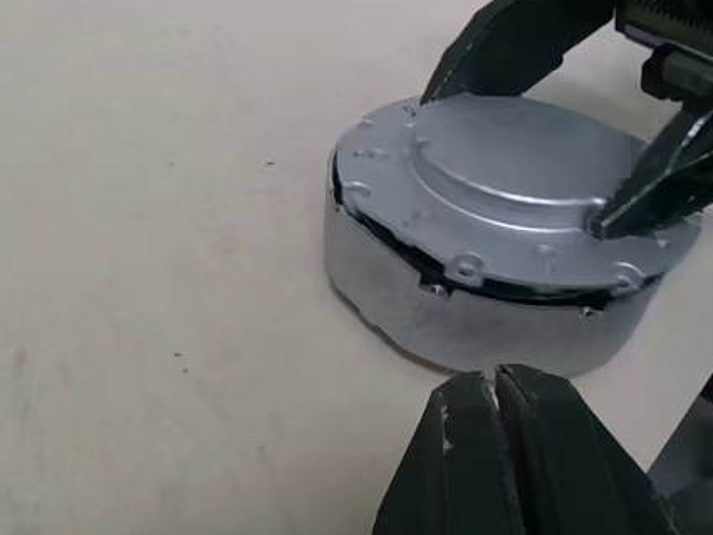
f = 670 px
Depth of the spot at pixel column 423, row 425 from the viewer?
Somewhere near 0.079 metres.
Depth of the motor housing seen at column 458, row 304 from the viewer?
Somewhere near 0.137 metres.
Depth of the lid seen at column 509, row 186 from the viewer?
Somewhere near 0.145 metres.
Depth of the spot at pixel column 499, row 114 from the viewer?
Somewhere near 0.173 metres.
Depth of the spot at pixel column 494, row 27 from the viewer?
Somewhere near 0.176 metres.
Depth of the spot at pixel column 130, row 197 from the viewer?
Somewhere near 0.189 metres.
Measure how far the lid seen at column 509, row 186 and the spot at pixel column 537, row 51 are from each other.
They're about 0.063 metres apart.
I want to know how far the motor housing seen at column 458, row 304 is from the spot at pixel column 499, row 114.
0.061 metres or so.
